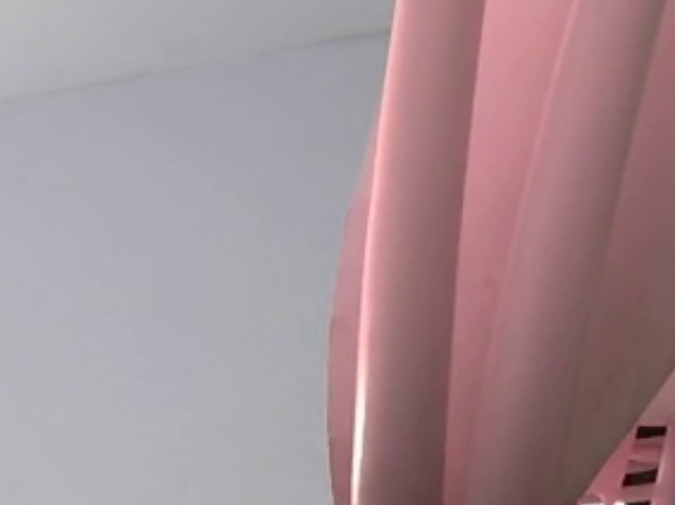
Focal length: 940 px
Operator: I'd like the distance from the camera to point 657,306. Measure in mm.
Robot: Somewhere near 95 mm.
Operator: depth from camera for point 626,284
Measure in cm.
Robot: The depth is 9.3 cm.
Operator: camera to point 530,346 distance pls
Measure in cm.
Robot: Roughly 7.0 cm.
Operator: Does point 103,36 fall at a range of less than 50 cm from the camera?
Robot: no
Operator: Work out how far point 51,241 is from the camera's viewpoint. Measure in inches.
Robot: 38.5 in or so.
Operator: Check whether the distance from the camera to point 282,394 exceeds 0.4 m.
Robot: yes
